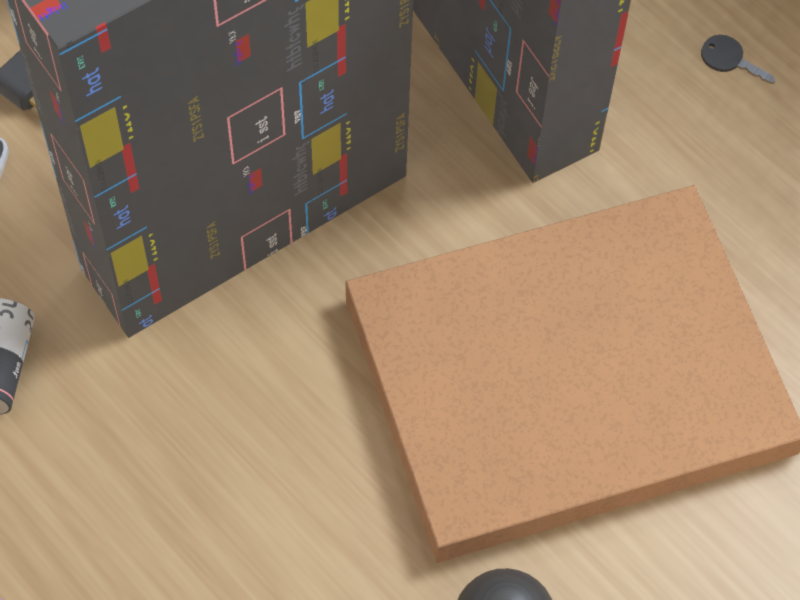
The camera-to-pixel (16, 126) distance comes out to 124 centimeters.
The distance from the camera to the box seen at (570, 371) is 114 centimeters.
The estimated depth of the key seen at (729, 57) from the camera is 127 centimeters.
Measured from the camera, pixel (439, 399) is 113 centimeters away.
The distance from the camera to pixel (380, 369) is 114 centimeters.
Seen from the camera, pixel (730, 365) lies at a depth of 114 centimeters.
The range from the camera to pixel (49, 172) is 122 centimeters.
